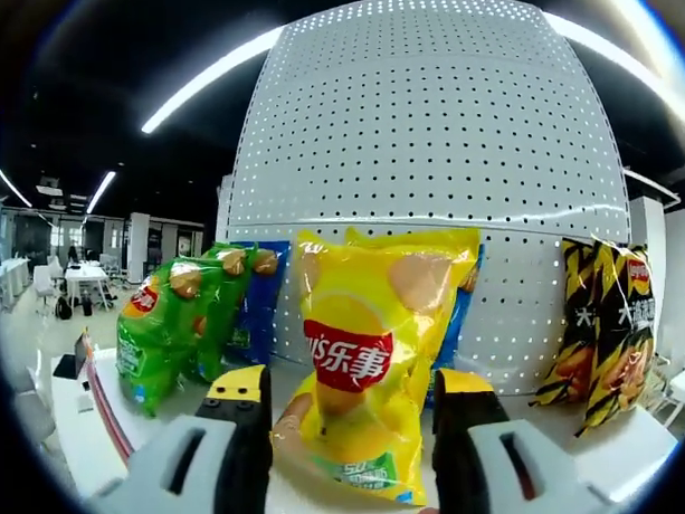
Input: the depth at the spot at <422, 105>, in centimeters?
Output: Roughly 27.3 cm from the viewpoint.
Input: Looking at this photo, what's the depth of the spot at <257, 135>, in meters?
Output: The spot at <257, 135> sits about 0.394 m away.
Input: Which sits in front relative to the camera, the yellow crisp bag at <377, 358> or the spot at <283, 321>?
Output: Looks like the yellow crisp bag at <377, 358>.
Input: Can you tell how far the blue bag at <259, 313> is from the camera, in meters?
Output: 0.316 m, roughly.
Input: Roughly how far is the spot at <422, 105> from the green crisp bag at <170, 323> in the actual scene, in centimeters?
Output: 41.6 cm
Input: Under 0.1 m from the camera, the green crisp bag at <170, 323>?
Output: no
